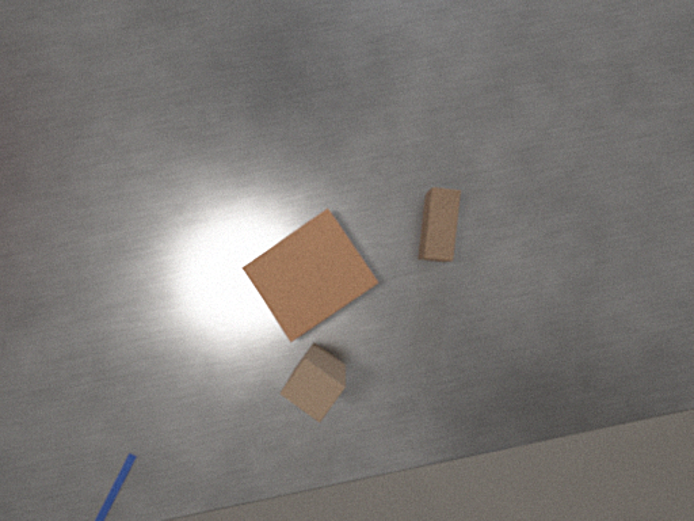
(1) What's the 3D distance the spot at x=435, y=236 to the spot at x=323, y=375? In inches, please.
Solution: approx. 7.1 inches
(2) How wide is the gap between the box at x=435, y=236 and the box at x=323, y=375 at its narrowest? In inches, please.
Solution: approx. 5.5 inches
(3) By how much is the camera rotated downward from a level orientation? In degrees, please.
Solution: approx. 88 deg
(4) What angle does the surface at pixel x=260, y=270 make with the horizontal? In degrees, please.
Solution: approx. 0 deg
